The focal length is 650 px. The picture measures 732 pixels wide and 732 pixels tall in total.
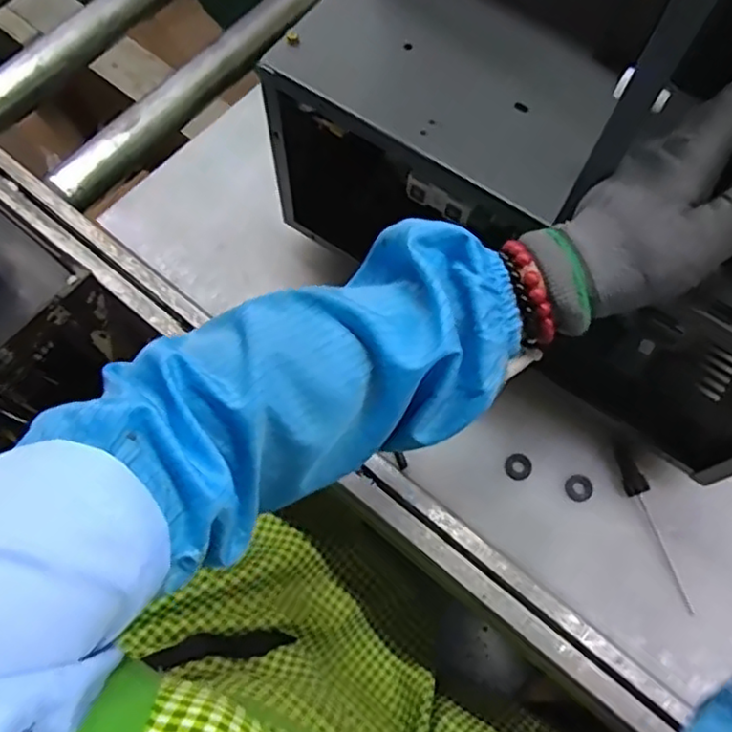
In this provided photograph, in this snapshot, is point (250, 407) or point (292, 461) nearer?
point (250, 407)

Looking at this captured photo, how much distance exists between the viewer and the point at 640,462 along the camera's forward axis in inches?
21.29

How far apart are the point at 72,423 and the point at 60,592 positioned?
0.07 meters

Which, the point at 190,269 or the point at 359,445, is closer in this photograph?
the point at 359,445

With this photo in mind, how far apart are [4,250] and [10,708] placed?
499 mm

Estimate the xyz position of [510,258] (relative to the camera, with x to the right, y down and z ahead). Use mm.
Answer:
(72, -53, 322)

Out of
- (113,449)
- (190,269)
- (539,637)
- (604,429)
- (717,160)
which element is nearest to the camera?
(113,449)

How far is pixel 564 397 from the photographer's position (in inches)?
22.09

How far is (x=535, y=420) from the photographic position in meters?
0.56

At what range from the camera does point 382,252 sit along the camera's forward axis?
0.35 meters

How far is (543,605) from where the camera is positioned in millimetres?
511

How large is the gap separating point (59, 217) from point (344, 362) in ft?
1.47

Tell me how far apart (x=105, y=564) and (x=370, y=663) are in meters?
0.48

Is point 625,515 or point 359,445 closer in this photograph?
point 359,445

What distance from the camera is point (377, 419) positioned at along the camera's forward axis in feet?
1.06

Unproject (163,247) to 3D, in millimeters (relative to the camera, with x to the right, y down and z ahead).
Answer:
(-194, -114, 625)

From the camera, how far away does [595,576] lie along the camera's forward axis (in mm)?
518

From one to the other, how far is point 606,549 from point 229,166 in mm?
487

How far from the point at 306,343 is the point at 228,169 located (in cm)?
38.6

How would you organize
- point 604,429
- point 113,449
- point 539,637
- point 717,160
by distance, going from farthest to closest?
point 604,429 → point 539,637 → point 717,160 → point 113,449

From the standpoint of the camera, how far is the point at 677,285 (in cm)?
30.6

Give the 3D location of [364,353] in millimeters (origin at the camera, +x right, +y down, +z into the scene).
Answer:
(-1, -6, 318)

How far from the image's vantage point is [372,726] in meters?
0.59
